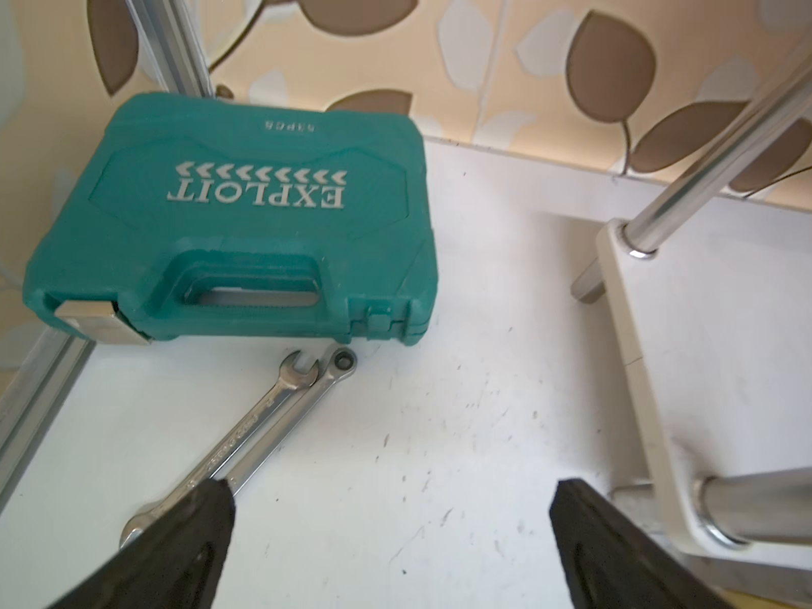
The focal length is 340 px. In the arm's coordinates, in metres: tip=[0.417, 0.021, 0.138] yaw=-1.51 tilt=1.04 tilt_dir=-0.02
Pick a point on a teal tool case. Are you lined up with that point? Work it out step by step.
Teal tool case: at (236, 222)
Going straight down, the gripper lands at: (365, 516)
Offset right in the image ≈ -0.094 m
Offset up in the image ≈ 0.153 m
Image right, in the arm's axes = (cos(yaw), sin(yaw)) = (cos(-1.51), sin(-1.51)) = (0.061, -0.998)
Image up, in the arm's axes = (-sin(yaw), cos(yaw)) = (0.998, 0.061)
Move = offset right * image right + offset up * image up = -0.094 * (0.061, -0.998) + 0.153 * (0.998, 0.061) = (0.147, 0.103) m
New position = tip + move = (0.417, 0.021) + (0.147, 0.103) = (0.564, 0.124) m
Distance to move = sqrt(0.147^2 + 0.103^2) = 0.179 m
Lined up (within 0.02 m)? 0.179 >= 0.02, so no
